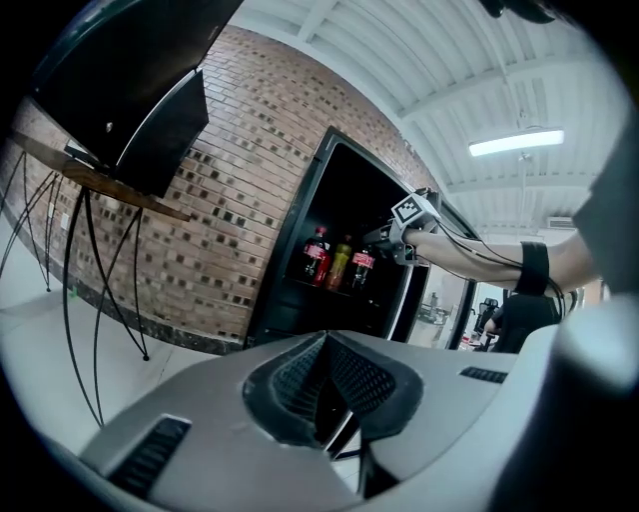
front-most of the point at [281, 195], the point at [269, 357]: the point at [269, 357]
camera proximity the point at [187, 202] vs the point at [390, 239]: the point at [390, 239]
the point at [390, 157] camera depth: 135.5 centimetres
